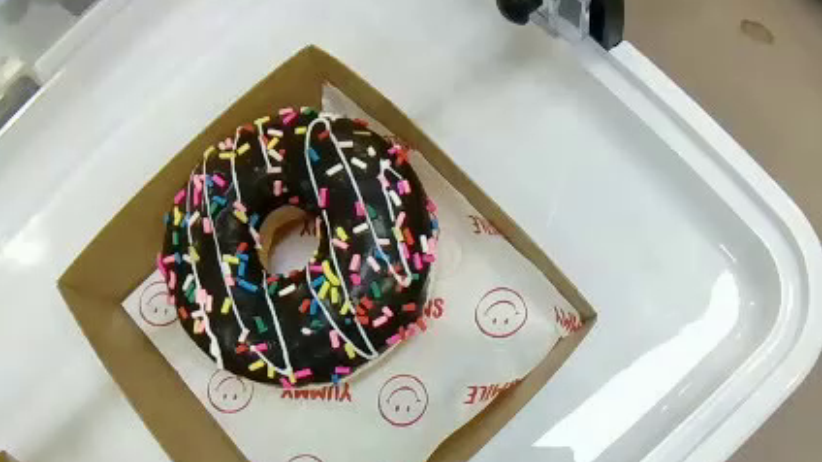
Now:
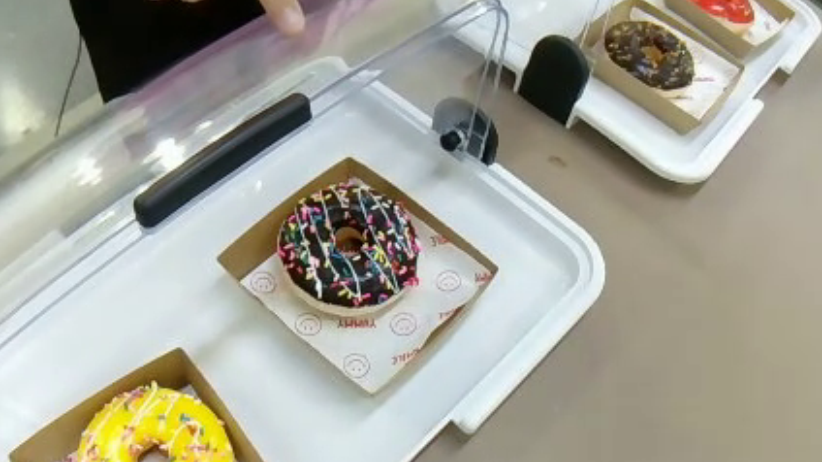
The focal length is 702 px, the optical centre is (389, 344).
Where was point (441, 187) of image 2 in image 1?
[518, 86]
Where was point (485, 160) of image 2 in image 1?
[598, 37]
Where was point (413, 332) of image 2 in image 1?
[419, 422]
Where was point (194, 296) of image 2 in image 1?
[65, 322]
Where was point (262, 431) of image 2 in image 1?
out of view
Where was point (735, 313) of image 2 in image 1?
out of view
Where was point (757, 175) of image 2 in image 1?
out of view
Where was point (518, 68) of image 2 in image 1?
out of view
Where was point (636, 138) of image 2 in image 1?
out of view
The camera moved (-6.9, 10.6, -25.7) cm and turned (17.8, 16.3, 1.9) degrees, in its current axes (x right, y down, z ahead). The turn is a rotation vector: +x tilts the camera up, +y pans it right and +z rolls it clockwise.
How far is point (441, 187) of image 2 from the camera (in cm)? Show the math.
Match in image 1: (518, 86)
Lens distortion: too large to triangulate
Depth ≈ 53.0 cm
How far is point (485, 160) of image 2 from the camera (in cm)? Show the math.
Match in image 1: (598, 37)
Lens distortion: too large to triangulate
Depth ≈ 51.1 cm
